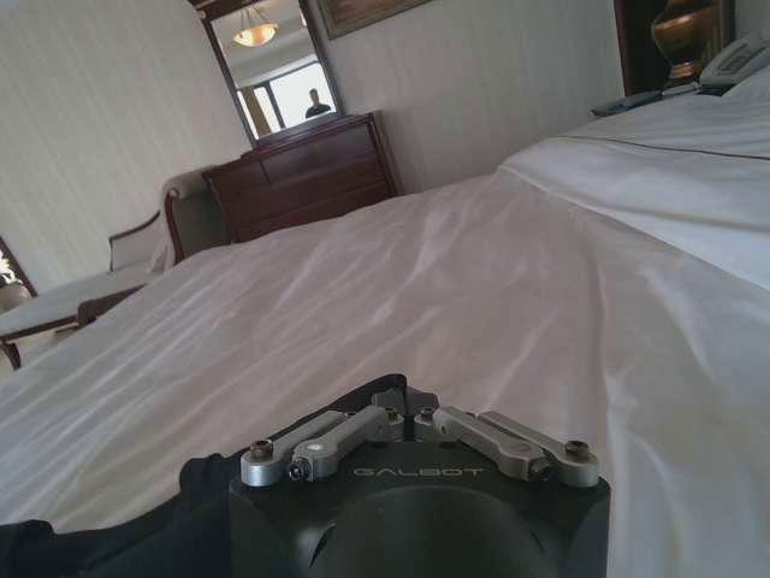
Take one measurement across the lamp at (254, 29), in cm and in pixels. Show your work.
Actual span ~ 21.2 cm
Opposite edges: (241, 22), (271, 38)
Apparent span = sqrt((271 - 241)**2 + (38 - 22)**2) = 34 px
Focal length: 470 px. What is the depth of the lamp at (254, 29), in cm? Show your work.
Depth = focal length * actual span / apparent span = 470 * 21.2 / 34 = 293.1 cm
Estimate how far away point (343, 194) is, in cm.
294.4
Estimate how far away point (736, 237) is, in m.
0.47
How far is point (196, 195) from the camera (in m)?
3.00
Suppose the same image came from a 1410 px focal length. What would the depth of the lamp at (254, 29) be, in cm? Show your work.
Depth = focal length * actual span / apparent span = 1410 * 21.2 / 34 = 879.2 cm
